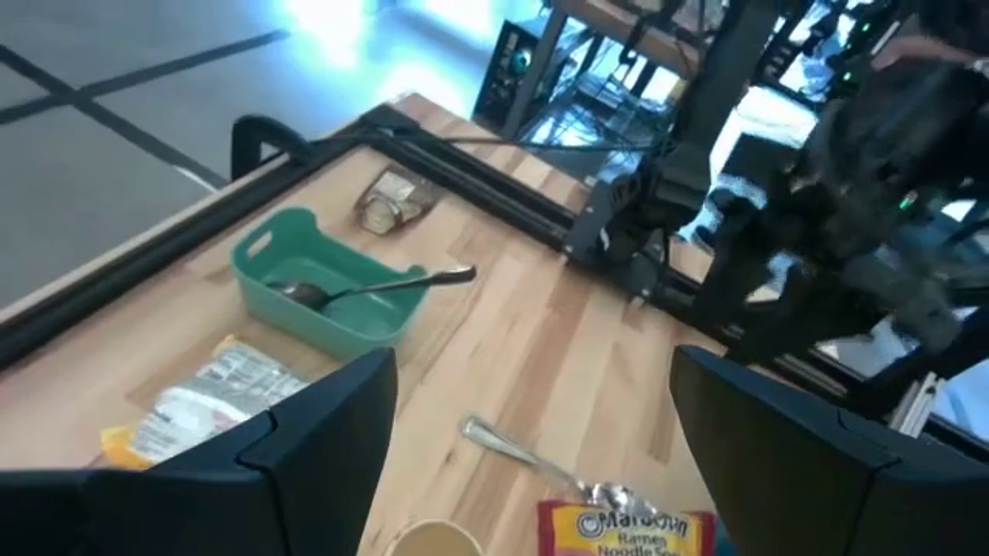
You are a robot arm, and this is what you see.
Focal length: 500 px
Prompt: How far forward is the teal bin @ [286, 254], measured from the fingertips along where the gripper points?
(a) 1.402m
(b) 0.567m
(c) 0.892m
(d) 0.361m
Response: d

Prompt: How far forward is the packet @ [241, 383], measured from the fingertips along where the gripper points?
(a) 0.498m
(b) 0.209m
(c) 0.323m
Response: b

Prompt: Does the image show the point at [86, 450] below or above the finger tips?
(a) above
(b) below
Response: b

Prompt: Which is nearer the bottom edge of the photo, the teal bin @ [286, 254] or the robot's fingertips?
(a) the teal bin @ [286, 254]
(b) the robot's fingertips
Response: b

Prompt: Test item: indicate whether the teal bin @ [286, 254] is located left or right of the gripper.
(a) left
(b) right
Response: a

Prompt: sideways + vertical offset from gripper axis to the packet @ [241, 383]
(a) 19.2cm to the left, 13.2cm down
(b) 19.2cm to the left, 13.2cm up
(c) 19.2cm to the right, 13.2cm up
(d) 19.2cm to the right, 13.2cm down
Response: a

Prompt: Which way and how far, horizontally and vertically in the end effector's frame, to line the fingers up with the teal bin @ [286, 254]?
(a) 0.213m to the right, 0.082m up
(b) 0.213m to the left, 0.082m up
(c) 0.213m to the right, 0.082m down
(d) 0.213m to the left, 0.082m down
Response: d

